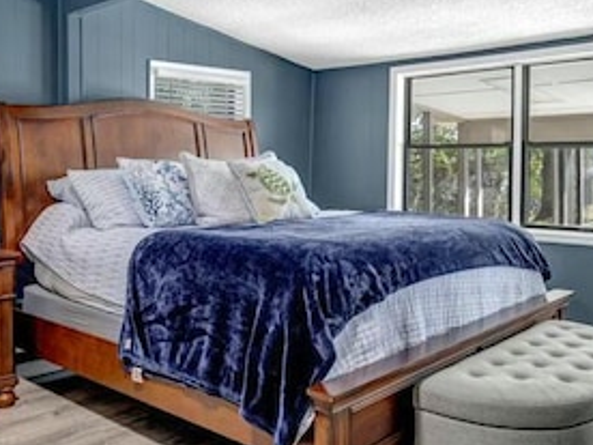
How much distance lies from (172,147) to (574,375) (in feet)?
9.50

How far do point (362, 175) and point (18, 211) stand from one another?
124 inches

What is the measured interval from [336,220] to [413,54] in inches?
91.4

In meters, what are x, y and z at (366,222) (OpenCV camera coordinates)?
(0.36, -0.01, 3.57)

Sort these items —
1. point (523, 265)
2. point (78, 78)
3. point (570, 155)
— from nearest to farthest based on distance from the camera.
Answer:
point (523, 265)
point (78, 78)
point (570, 155)

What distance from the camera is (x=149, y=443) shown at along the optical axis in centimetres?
299

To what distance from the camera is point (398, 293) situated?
2634mm

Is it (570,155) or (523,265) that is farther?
(570,155)

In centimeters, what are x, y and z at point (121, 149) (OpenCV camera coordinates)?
(-115, -48, 424)

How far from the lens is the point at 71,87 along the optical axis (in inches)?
164

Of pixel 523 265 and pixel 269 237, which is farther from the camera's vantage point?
pixel 523 265

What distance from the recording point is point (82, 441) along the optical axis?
298 centimetres

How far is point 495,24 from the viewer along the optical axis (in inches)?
180

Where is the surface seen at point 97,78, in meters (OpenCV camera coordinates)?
(-1.34, -0.97, 4.33)

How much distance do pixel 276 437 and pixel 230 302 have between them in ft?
1.65

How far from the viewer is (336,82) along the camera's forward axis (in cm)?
609

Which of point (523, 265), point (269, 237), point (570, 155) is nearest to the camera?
point (269, 237)

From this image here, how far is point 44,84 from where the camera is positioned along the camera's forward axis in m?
4.14

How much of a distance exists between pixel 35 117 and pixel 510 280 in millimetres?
2791

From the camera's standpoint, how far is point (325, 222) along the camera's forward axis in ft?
11.7

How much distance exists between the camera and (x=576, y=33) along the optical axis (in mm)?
4703

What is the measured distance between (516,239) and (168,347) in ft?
6.10

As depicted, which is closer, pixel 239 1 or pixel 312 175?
pixel 239 1
